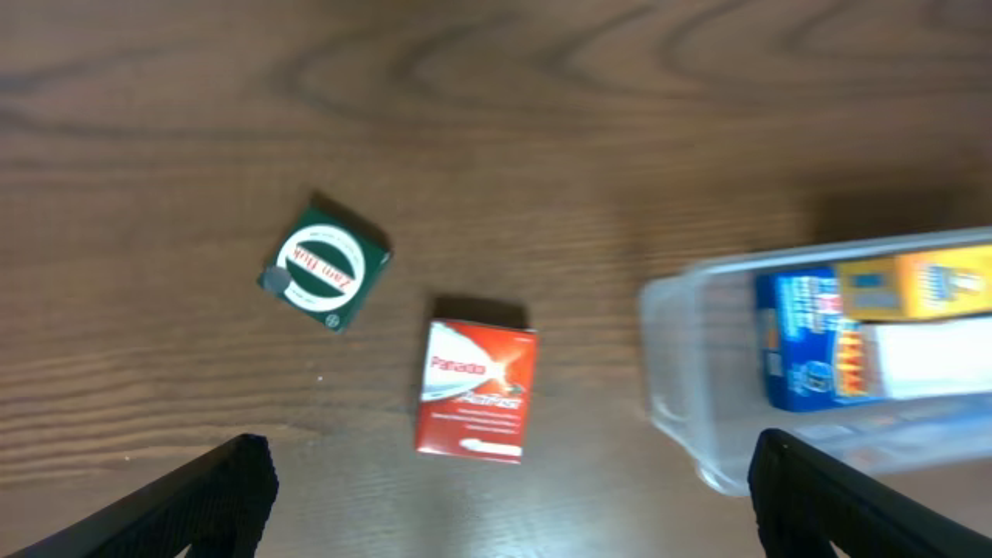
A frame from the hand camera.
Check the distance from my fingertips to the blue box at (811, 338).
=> 35.0 cm.
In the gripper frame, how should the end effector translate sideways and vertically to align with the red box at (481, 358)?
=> Left by 1.2 cm, down by 12.4 cm.
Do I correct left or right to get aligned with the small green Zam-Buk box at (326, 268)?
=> Left.
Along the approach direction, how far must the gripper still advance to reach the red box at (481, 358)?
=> 21.0 cm.
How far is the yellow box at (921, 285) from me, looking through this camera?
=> 31.5 cm.
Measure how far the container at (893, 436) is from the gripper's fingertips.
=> 43.9 cm.
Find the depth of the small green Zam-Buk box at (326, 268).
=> 33.5 cm.
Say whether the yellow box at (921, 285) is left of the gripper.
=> No.
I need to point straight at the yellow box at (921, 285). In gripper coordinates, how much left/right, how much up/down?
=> Right by 26.7 cm, down by 7.0 cm.
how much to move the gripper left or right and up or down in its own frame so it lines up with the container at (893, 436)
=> Right by 31.0 cm, down by 21.1 cm.
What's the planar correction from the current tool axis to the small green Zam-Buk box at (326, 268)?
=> Left by 11.5 cm, down by 6.8 cm.
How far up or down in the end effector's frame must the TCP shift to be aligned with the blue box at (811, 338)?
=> Down by 12.5 cm.
